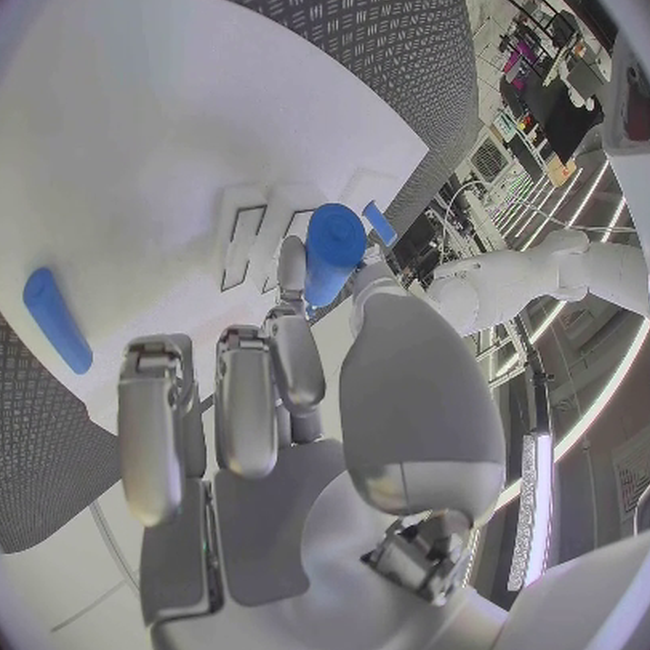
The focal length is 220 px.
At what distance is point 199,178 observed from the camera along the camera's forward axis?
0.250ft

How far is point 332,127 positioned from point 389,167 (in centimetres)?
12.2

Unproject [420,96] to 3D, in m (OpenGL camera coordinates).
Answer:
(0.088, 0.166, -0.141)

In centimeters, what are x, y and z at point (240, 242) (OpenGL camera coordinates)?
(-4.6, 3.6, -10.9)

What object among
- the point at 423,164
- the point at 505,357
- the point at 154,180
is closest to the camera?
the point at 154,180

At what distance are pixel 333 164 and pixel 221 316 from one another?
0.137m

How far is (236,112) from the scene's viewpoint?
0.067 metres

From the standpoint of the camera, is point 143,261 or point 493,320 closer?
point 143,261

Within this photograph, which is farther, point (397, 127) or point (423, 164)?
point (423, 164)

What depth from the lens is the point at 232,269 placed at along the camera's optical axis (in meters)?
0.122

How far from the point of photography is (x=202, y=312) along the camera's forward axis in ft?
0.498

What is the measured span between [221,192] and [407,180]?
0.937 ft

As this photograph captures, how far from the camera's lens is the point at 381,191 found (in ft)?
0.761

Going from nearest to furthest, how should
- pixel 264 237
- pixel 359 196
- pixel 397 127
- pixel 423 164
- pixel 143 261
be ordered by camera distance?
pixel 143 261 → pixel 264 237 → pixel 397 127 → pixel 359 196 → pixel 423 164

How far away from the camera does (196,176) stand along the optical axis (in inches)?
2.95

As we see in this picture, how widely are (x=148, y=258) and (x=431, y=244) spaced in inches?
75.69

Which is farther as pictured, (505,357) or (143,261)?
(505,357)

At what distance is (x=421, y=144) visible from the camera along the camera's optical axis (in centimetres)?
21.8

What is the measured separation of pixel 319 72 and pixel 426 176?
0.348m

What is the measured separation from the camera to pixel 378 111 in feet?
0.406

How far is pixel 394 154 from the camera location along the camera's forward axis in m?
0.188

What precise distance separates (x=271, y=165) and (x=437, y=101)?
0.671 ft

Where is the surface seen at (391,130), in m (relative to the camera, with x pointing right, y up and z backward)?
(0.058, 0.135, -0.153)
